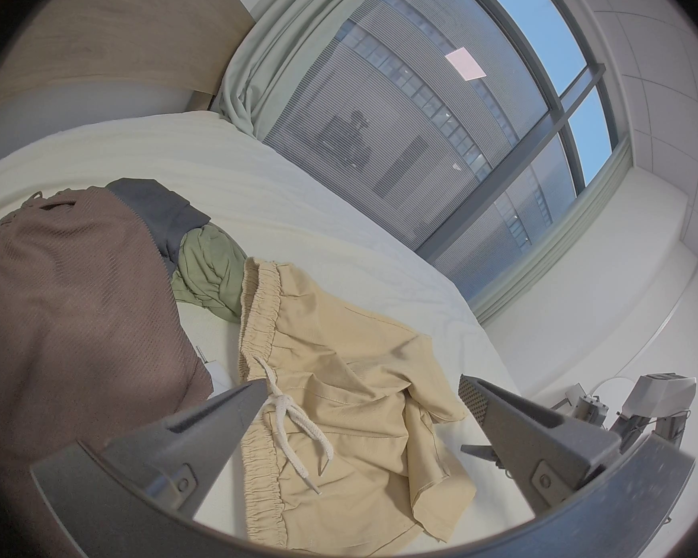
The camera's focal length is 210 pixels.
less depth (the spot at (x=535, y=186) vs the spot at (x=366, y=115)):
the spot at (x=366, y=115)
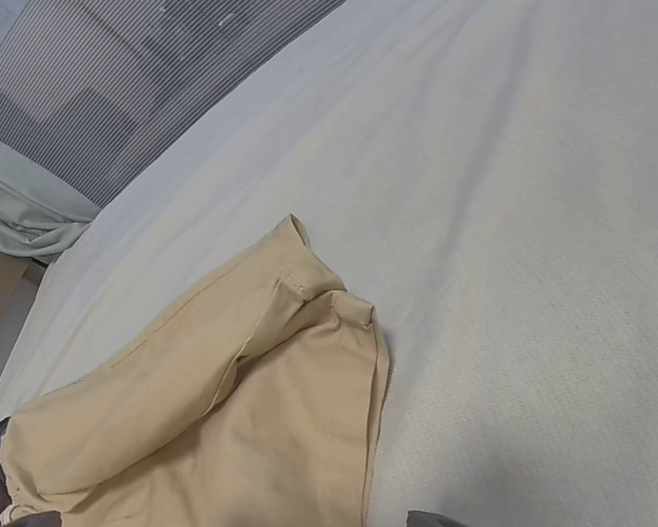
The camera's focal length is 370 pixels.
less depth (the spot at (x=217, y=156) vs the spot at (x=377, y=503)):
the spot at (x=377, y=503)
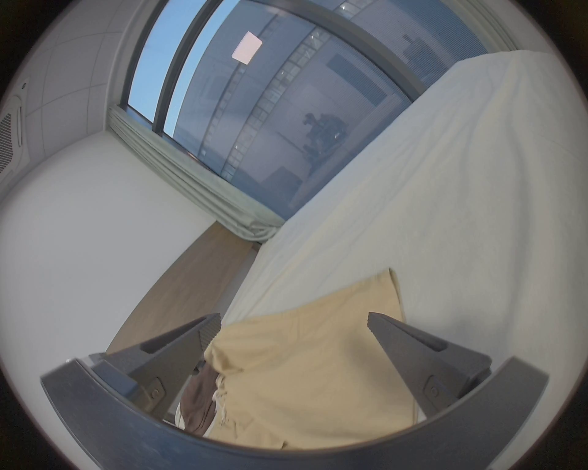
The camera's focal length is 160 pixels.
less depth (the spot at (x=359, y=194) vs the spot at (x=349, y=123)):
the spot at (x=359, y=194)
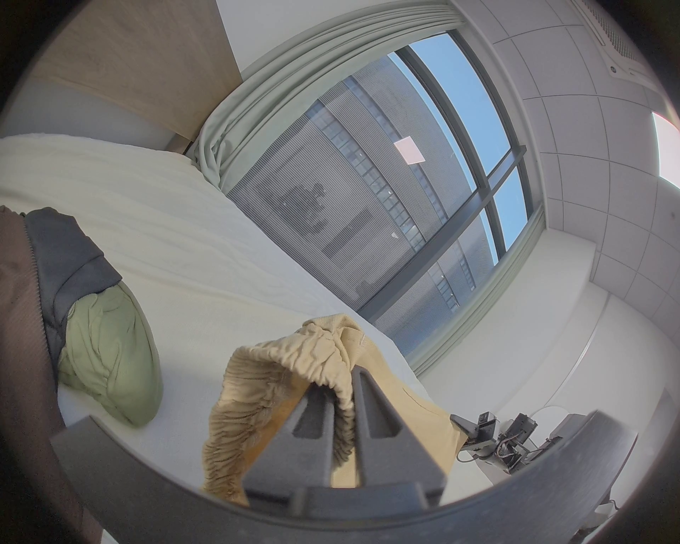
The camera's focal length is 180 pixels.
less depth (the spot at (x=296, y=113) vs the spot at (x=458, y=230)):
the spot at (x=296, y=113)
